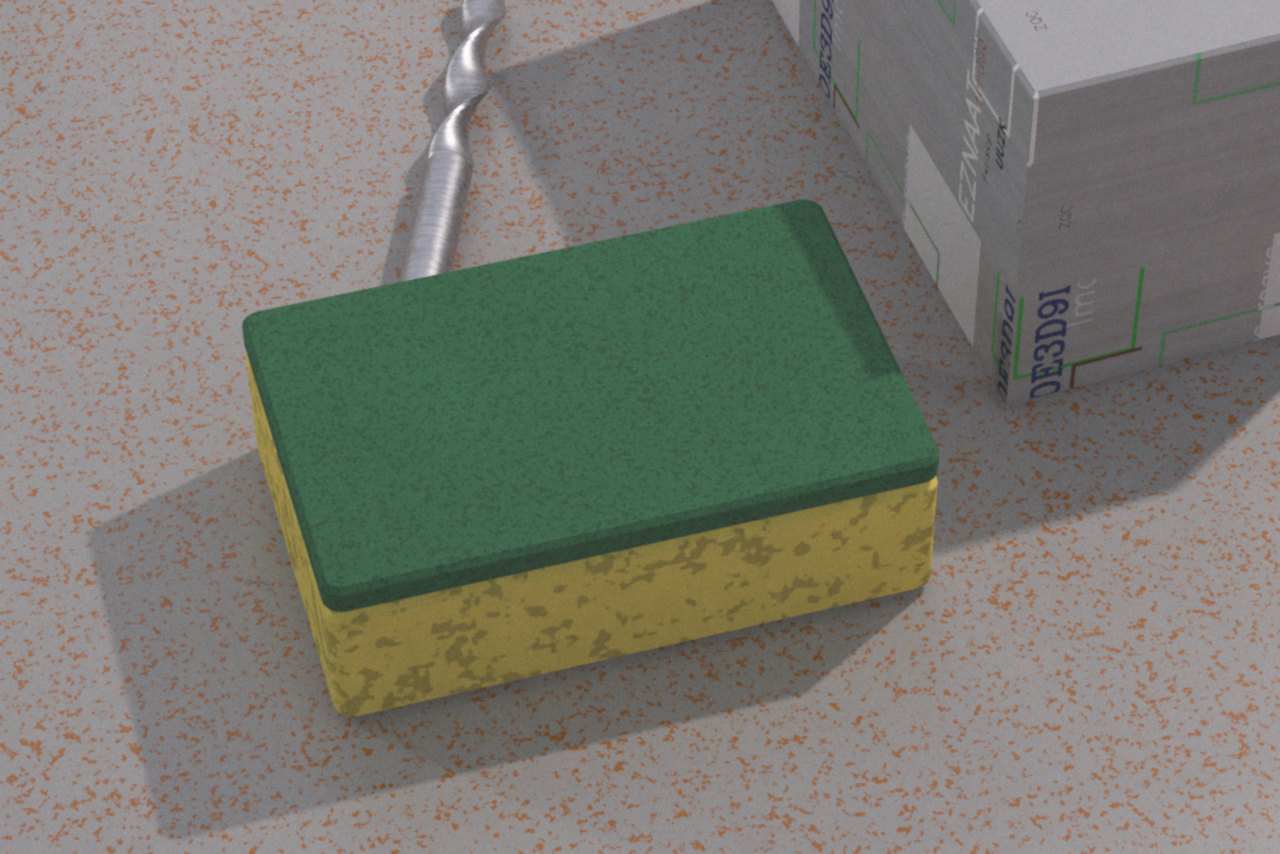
How far is the point at (978, 169) from me, looking through this camera?
A. 16 inches B. 25 inches
B. 25 inches
How much distance separates the camera from the sponge at pixel (588, 454)?
A. 57 inches B. 23 inches C. 36 inches
B. 23 inches
The point at (809, 376) from the point at (926, 112), distance?
A. 1 inch B. 3 inches C. 2 inches
B. 3 inches
How far apart, point to point, are the sponge at pixel (588, 454) and the point at (838, 316)?
A. 2 inches B. 1 inch
A. 2 inches
For this image, determine the depth of the point at (809, 376).
A. 3 inches B. 24 inches C. 5 inches D. 11 inches
B. 24 inches
Depth estimate for the point at (1069, 159), please.
A. 50 inches B. 24 inches
B. 24 inches
Camera-to-point at (838, 316) range?
A. 53 inches B. 24 inches C. 116 inches
B. 24 inches
Depth reading at the point at (387, 282)?
A. 5 inches B. 26 inches C. 15 inches D. 8 inches
B. 26 inches
